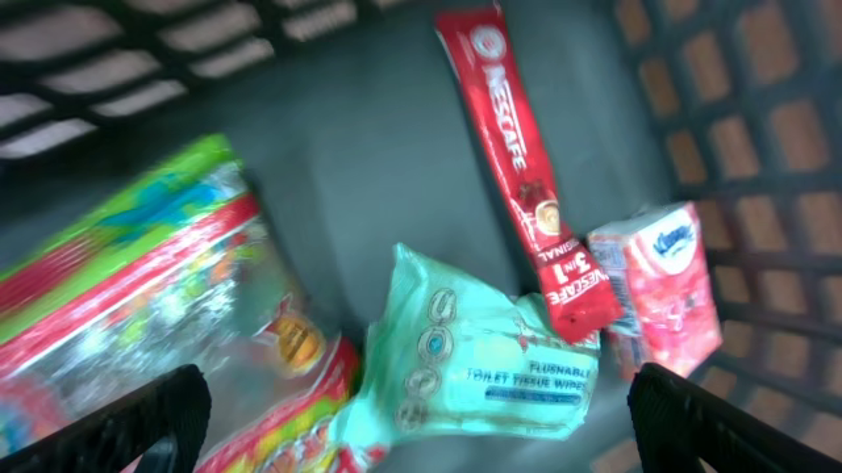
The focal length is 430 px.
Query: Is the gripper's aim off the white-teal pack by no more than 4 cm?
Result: Nope.
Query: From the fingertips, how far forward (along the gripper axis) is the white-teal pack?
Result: Around 5.8 cm.
